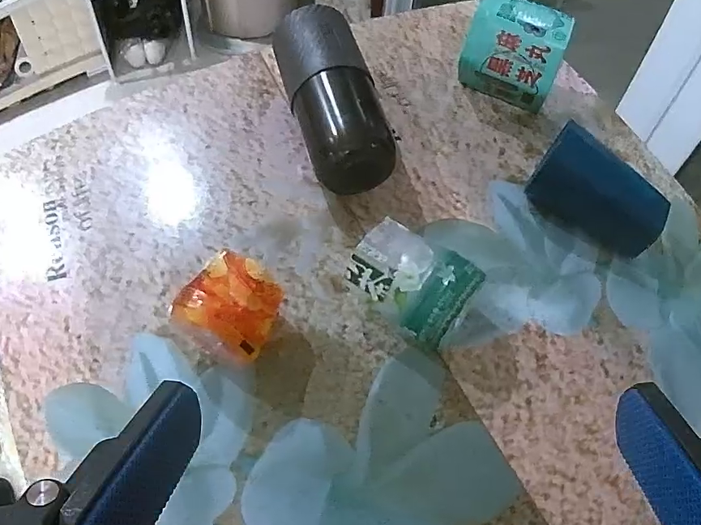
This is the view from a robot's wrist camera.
- After a horizontal flip of the image, would the teal packet at (514, 48) sit on the left side of the black cylinder at (334, 102)?
- yes
- To reach the teal packet at (514, 48) starting at the black cylinder at (334, 102), which would be the wrong way to move in the image, left or right?
- left
